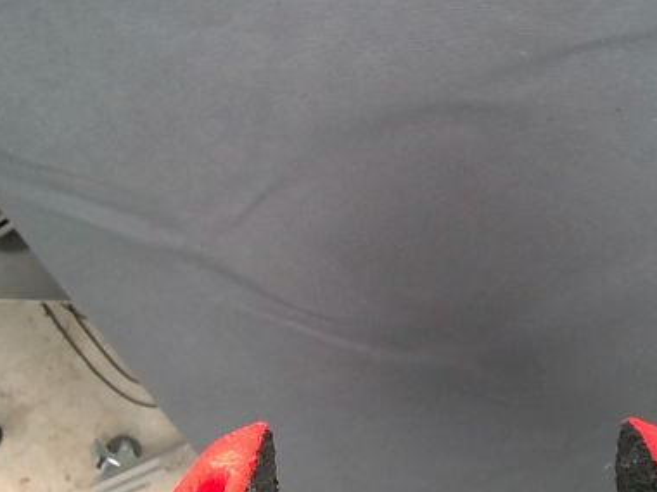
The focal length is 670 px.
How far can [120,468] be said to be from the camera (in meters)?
1.497

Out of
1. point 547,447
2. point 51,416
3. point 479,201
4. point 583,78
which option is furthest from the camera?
point 51,416

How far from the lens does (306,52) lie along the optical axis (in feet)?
0.716

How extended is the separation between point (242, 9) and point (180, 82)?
32 millimetres

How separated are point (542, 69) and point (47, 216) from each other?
0.604 ft

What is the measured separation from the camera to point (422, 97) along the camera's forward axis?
0.217 meters

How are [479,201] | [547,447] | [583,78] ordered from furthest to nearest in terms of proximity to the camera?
1. [547,447]
2. [479,201]
3. [583,78]

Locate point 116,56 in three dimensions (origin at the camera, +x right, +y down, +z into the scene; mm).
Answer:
(-70, -63, 230)

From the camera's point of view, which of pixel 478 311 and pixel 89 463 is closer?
pixel 478 311

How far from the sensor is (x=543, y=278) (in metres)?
0.232

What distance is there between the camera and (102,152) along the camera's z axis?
24.5cm

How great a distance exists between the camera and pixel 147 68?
23.0 centimetres

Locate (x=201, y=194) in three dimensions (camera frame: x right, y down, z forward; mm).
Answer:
(-45, -18, 244)

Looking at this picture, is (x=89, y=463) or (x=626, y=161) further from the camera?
(x=89, y=463)

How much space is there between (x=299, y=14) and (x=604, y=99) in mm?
99

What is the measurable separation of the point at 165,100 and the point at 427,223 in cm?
9.9

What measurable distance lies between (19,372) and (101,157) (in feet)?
4.694

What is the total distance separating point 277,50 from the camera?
220 millimetres

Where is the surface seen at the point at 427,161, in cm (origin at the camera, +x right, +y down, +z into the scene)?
(3.4, -2.8, 22.4)

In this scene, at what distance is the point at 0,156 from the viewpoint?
252mm

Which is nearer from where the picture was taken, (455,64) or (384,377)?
(455,64)

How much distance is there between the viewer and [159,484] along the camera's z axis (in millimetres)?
1559

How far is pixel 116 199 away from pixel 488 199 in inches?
5.26
